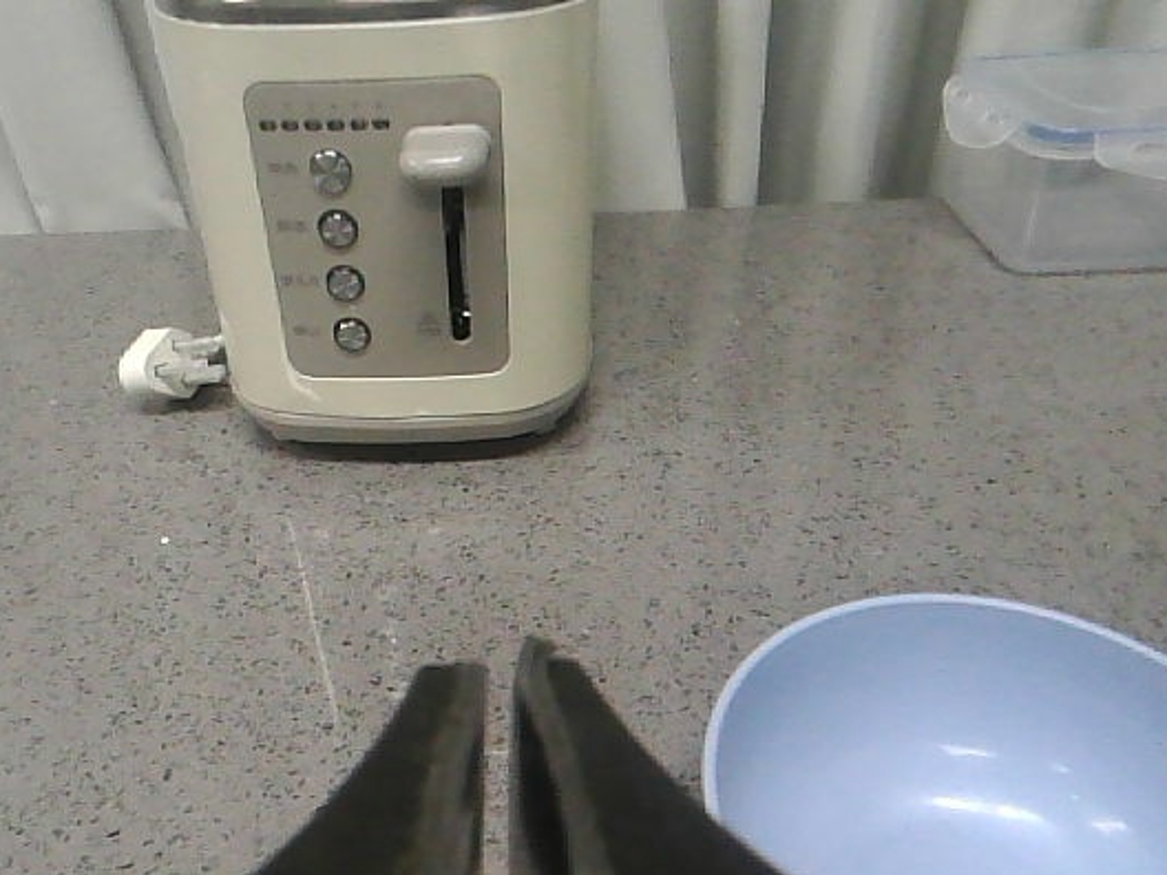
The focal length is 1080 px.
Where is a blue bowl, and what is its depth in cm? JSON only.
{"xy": [969, 767], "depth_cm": 29.5}
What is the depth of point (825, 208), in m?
0.628
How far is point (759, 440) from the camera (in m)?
0.443
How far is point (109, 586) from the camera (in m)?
0.386
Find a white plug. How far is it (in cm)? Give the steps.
Pixel: (164, 363)
Endpoints: (170, 396), (175, 330)
Apparent size = √((175 - 170)² + (396 - 330)²) = 66 px
True size ≈ 2.9 cm
Distance = focal length · true size / apparent size = 1080 · 2.9 / 66 = 47.5 cm
